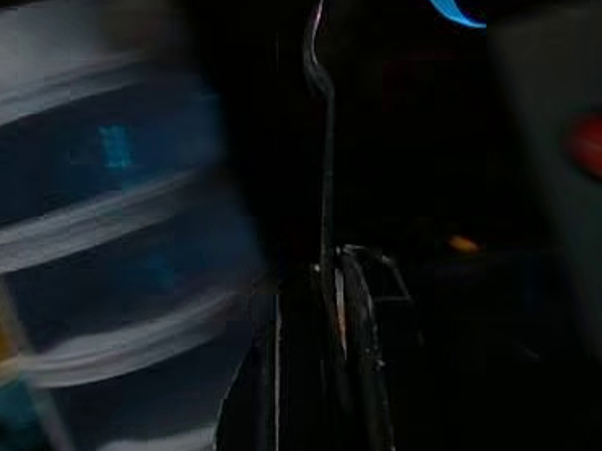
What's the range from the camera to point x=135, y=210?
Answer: 50.8 centimeters
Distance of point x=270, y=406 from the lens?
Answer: 8.4 centimeters
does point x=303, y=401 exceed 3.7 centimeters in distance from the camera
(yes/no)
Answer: yes
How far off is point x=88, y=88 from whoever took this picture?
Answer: 49.1 centimeters
